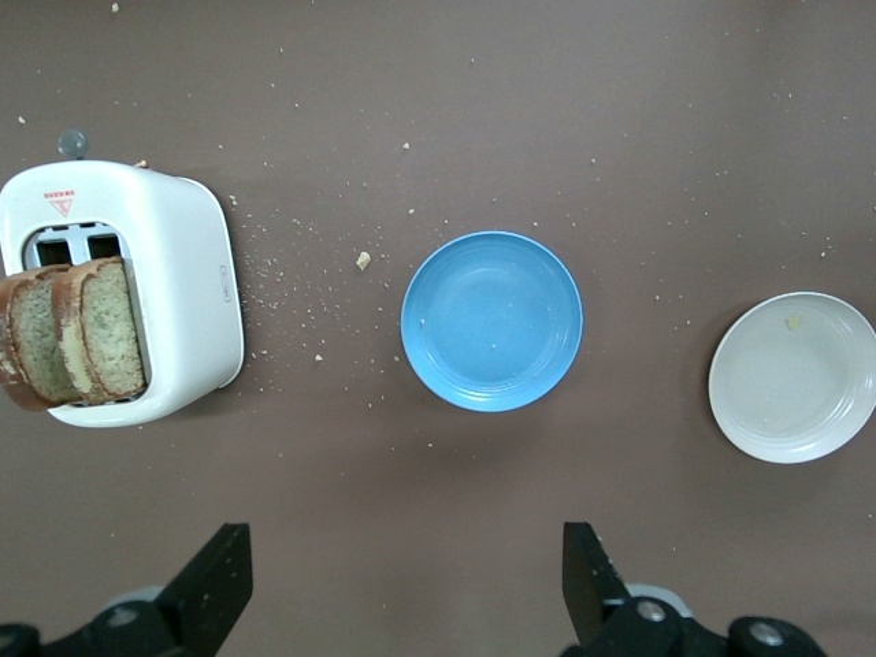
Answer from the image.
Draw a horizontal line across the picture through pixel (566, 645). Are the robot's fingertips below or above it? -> The robot's fingertips appear above pixel (566, 645) in the picture.
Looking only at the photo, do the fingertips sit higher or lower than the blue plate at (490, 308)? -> The fingertips are lower in the photo.
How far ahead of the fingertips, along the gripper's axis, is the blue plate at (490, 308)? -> Close to 43.3 centimetres.
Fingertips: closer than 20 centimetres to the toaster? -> No
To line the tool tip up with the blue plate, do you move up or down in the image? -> Move the hand up.
